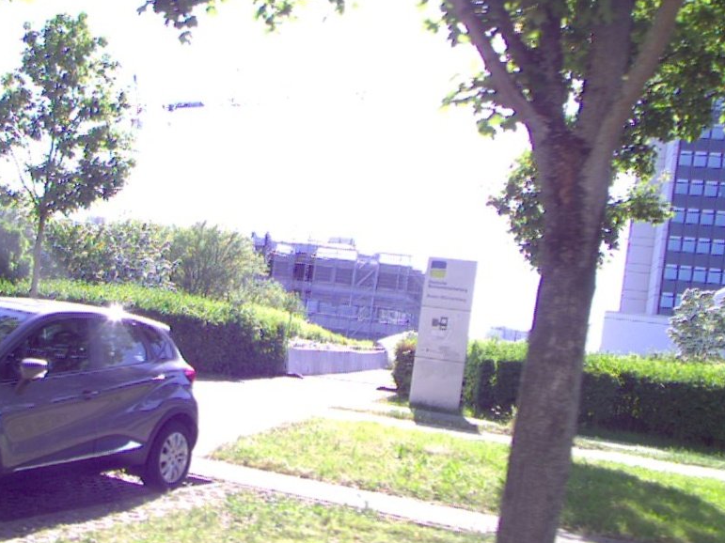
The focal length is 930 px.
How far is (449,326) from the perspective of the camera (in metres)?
21.1

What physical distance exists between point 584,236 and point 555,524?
148 centimetres

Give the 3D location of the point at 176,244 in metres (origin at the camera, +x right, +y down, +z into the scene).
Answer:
(-10.77, -1.53, 53.06)

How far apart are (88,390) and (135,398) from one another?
2.13 ft

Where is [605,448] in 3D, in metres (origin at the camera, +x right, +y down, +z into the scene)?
(4.08, 2.93, 16.38)

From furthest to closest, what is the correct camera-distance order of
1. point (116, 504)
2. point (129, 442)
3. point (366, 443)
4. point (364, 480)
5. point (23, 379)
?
point (366, 443), point (364, 480), point (129, 442), point (116, 504), point (23, 379)

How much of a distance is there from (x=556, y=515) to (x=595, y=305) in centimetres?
110

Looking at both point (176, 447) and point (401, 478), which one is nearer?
point (176, 447)

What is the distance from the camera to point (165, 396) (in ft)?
25.9

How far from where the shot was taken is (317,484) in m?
8.94

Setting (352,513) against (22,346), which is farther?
(352,513)

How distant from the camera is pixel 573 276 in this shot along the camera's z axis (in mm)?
5106

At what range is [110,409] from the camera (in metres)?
7.16

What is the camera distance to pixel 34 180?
18711 millimetres

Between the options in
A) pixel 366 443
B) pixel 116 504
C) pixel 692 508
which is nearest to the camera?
pixel 116 504

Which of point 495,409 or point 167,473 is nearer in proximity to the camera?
point 167,473

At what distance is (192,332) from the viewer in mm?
21532

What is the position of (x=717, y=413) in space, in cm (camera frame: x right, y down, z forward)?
(704, 282, 1978)

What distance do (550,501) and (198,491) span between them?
3716mm

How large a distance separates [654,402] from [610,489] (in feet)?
33.7

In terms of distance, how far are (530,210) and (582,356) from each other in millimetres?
10869

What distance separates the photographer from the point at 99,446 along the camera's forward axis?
7.06 m

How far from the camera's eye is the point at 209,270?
52.5m
